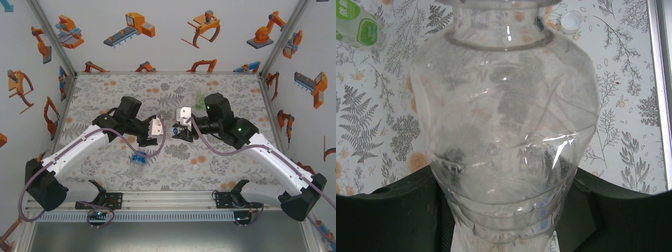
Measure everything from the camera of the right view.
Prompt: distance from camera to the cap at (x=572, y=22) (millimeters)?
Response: 304mm, roughly.

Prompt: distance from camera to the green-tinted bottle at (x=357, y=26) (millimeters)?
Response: 324mm, roughly.

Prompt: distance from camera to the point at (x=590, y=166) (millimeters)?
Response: 297mm, roughly.

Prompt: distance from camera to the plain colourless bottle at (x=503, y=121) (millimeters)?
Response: 332mm, roughly.

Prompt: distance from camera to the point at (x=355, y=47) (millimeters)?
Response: 365mm, roughly.

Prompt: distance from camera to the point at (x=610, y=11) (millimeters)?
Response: 294mm, roughly.

